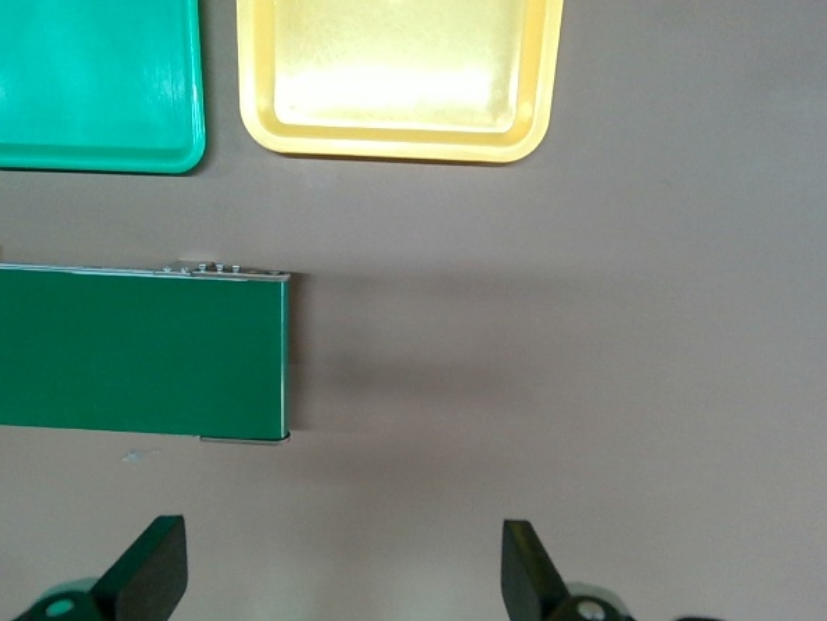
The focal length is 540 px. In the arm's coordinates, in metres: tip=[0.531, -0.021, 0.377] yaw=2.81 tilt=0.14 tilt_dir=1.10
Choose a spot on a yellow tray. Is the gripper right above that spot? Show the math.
Yellow tray: at (426, 80)
Where the gripper would land: (377, 298)
Offset right in the picture ~ 0.045 m
Offset up in the picture ~ 0.197 m
Picture right, in the arm's axes = (cos(yaw), sin(yaw)) = (cos(2.81), sin(2.81)) = (-0.946, 0.326)
Picture up, in the arm's axes = (-sin(yaw), cos(yaw)) = (-0.326, -0.946)
Move = offset right * picture right + offset up * picture up = 0.045 * (-0.946, 0.326) + 0.197 * (-0.326, -0.946) = (-0.107, -0.172) m
Goal = tip + move = (0.531, -0.021) + (-0.107, -0.172) = (0.424, -0.193) m
Length of the move = sqrt((-0.107)**2 + (-0.172)**2) = 0.203 m
Lined up (within 0.02 m)? 0.203 >= 0.02, so no
